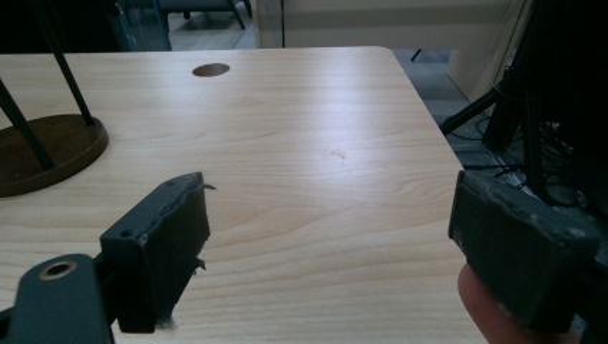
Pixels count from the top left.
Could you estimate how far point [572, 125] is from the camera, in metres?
~1.098 m
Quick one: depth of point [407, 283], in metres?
~0.164 m
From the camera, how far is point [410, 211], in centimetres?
~20.4 cm
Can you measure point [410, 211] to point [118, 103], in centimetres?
~32.2 cm
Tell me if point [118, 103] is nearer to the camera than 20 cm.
No
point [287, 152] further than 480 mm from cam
No
